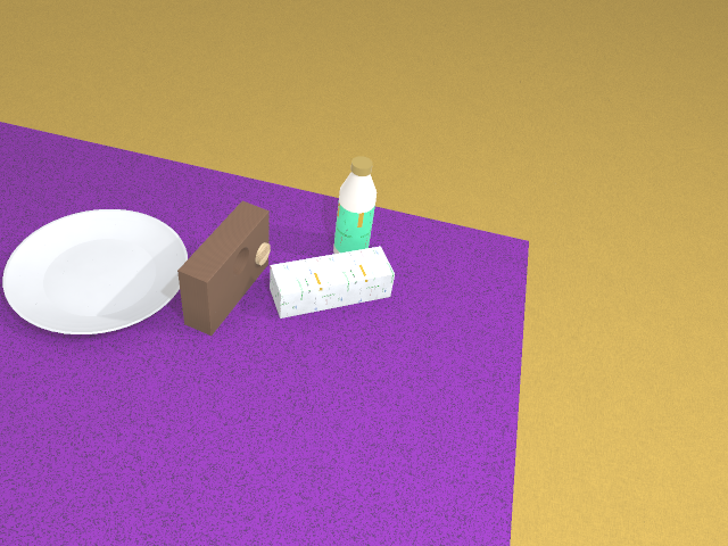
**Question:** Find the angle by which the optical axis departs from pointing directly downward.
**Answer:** 44°.

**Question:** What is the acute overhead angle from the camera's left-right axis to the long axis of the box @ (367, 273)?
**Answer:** 20°.

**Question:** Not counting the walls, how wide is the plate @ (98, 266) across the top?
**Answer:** 24 cm.

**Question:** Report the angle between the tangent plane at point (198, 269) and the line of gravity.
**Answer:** 90°.

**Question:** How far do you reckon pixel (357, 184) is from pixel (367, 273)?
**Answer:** 13 cm.

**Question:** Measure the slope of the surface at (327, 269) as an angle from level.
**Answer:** 0°.

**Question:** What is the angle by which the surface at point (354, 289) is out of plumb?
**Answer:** 0°.

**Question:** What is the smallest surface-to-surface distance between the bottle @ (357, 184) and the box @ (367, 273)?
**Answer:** 2 cm.

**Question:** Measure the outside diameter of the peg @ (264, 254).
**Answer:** 3 cm.

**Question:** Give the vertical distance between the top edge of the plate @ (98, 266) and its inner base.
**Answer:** 2 cm.

